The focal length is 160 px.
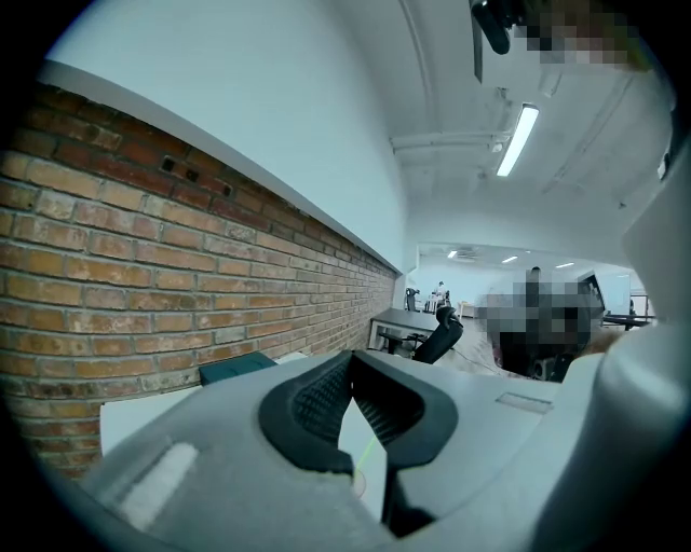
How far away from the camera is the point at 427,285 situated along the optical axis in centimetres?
482.4

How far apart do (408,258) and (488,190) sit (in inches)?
84.56

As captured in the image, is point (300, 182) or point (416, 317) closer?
point (300, 182)

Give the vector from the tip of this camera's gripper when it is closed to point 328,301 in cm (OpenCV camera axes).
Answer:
(-12.1, 12.6, 92.0)

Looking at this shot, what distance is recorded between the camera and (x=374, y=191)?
118.1 centimetres

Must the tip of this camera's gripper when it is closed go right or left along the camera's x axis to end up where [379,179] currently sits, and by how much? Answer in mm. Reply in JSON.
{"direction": "right", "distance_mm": 280}

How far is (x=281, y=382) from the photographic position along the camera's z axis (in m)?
0.067

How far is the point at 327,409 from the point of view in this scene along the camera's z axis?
0.075 m

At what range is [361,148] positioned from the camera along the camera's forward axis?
90.9cm

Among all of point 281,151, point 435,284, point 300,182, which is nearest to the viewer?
point 281,151

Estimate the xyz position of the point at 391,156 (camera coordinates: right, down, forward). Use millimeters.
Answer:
(522, -1358, 1620)

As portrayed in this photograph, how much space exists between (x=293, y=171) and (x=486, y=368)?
11.481ft

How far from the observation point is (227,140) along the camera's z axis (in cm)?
27.3

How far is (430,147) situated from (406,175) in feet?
3.439

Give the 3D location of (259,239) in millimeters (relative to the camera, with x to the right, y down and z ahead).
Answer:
(-321, -125, 557)

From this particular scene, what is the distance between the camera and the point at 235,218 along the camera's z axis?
0.463 m

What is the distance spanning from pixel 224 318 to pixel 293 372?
1.772 ft

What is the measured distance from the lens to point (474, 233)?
8.157 ft

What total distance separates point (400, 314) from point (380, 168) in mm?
1941

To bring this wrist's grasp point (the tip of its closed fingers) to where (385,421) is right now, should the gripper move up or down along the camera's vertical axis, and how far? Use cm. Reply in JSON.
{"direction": "down", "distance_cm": 2.8}

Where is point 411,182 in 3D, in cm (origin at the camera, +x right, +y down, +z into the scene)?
(122.0, -169.6, 268.8)

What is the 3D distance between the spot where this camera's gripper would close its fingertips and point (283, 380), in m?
0.057

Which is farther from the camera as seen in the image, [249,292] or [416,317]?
[416,317]

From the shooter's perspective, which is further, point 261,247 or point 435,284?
point 435,284

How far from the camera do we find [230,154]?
0.317m

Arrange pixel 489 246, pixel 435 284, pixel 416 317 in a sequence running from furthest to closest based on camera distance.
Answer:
pixel 435 284
pixel 489 246
pixel 416 317

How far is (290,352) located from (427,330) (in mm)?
1422
